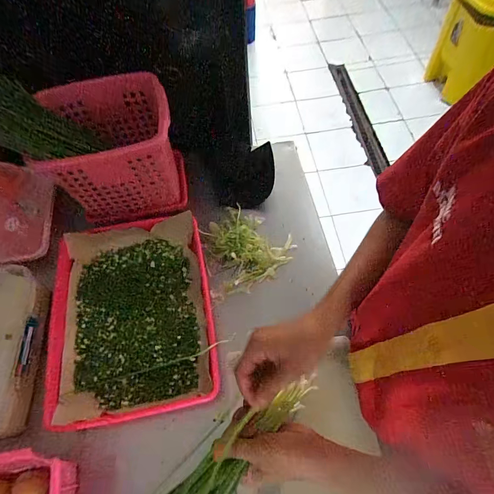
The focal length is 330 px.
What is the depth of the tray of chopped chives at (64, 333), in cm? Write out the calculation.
Opposite edges: (129, 222), (129, 422)
Actual span ≈ 36.8 cm
Apparent span = 422 - 222 = 200 px
Depth = focal length * actual span / apparent span = 330 * 36.8 / 200 = 60.7 cm
